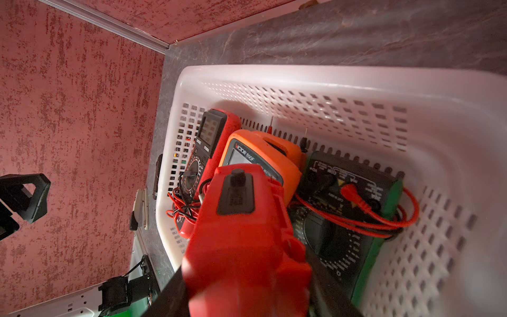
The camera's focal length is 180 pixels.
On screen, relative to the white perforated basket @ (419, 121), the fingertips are lower.
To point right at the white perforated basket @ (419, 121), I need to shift 9.4 cm to the right and 5.9 cm up.
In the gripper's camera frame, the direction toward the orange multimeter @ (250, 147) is up.
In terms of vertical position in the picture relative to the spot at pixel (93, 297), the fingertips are further up.
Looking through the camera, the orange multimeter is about 17.3 cm away.
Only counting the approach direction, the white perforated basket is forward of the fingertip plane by 3.5 cm.
